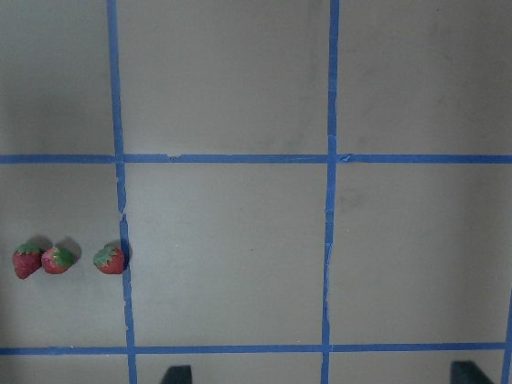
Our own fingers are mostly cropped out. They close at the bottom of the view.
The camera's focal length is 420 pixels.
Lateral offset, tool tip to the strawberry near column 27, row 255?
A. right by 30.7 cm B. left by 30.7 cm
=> B
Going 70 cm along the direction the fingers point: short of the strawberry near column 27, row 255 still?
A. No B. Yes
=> A
